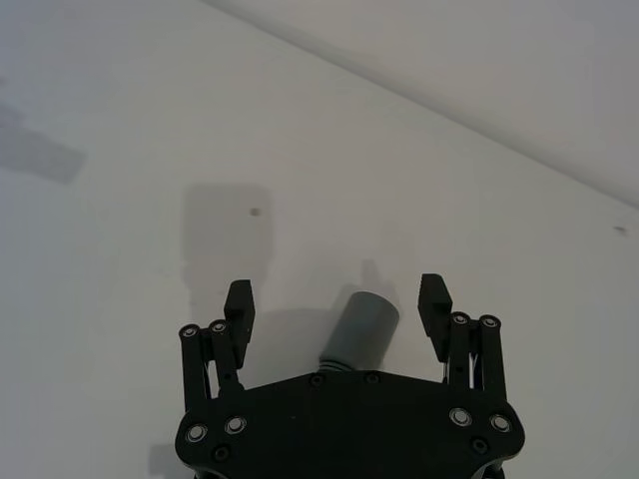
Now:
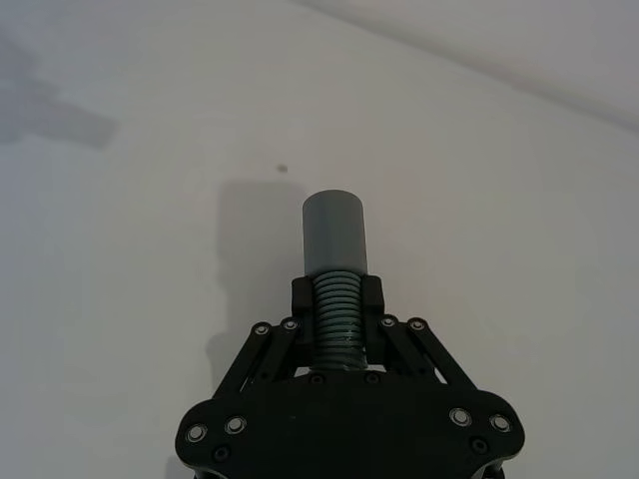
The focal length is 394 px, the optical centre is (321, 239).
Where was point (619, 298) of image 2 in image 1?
[574, 353]
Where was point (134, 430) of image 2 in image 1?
out of view
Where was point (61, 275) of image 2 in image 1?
[7, 329]
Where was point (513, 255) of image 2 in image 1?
[477, 310]
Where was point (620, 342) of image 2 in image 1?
[574, 398]
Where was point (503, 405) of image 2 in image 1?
on the gripper
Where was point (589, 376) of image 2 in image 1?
[545, 433]
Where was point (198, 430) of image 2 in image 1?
on the gripper
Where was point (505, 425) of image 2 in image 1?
on the gripper
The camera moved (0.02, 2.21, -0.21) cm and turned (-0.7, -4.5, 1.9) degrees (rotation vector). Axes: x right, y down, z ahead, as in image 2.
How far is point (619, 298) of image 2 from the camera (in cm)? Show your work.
Same point in image 1: (574, 353)
Lens distortion: small
With the camera's turn undone = (574, 353) rotated by (0.7, 4.5, -1.9) degrees = (623, 345)
Shift in y = 345 - 298 = 47 px
Pixels from centre = 345 - 239 = 106 px
Depth = (focal length · move down - pixels from centre · move ahead) / shift = (394 · 2.21 - 106 · (-0.21)) / 47 = (870.74 - (-22.26)) / 47 = 893 / 47 = 19.0 cm
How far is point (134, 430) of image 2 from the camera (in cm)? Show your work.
Same point in image 1: out of view, so can't triangulate
Depth by eye ≈ 14.4 cm
